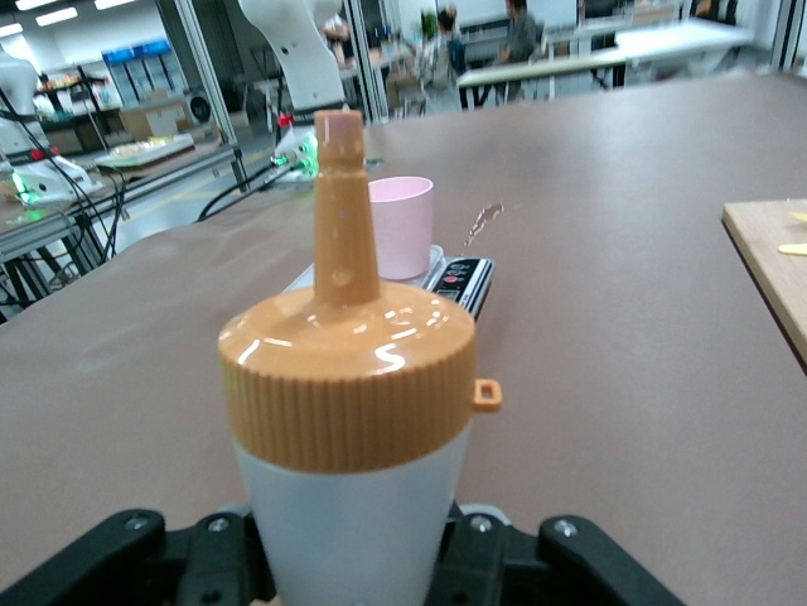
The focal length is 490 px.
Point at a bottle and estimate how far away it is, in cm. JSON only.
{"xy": [347, 417], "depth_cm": 7.6}
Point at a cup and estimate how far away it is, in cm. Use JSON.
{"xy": [401, 224], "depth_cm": 43.4}
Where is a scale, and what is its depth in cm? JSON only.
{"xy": [458, 278], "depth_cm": 49.3}
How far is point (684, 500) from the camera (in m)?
0.263
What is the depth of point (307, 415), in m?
0.075
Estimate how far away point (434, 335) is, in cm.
8.6
